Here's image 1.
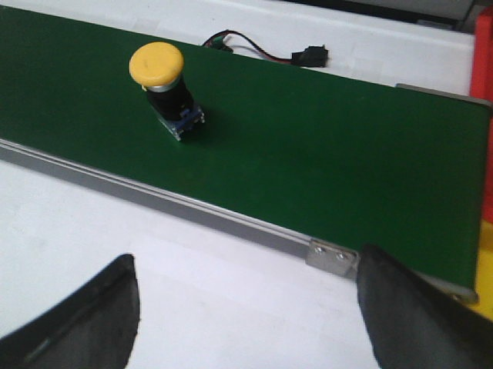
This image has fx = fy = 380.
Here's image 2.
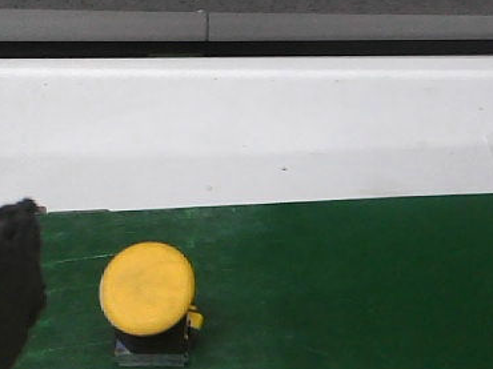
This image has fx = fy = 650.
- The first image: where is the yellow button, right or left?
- Left
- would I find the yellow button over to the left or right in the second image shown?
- Left
